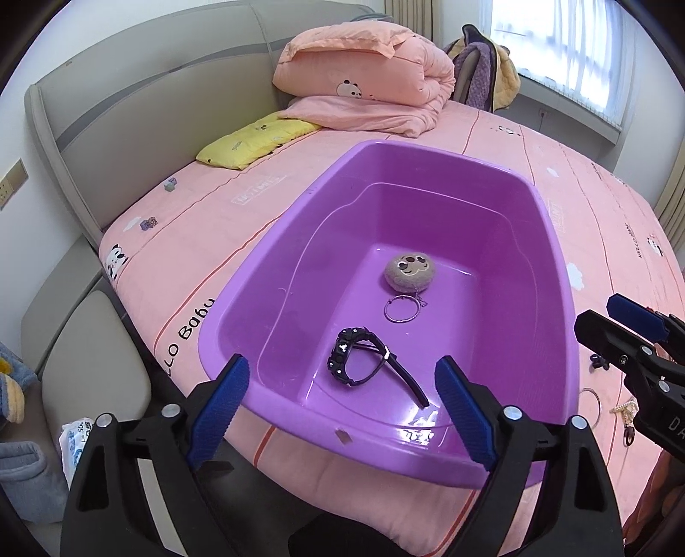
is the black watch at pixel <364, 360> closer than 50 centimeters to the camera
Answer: yes
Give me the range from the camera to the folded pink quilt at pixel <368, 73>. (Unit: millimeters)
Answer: ~666 millimeters
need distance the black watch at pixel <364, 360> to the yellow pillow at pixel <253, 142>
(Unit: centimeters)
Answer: ~75.9 centimeters
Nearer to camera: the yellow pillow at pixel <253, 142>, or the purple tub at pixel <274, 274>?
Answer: the purple tub
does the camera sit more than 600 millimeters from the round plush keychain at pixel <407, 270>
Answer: no
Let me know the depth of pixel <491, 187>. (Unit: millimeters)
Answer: ~308 millimeters
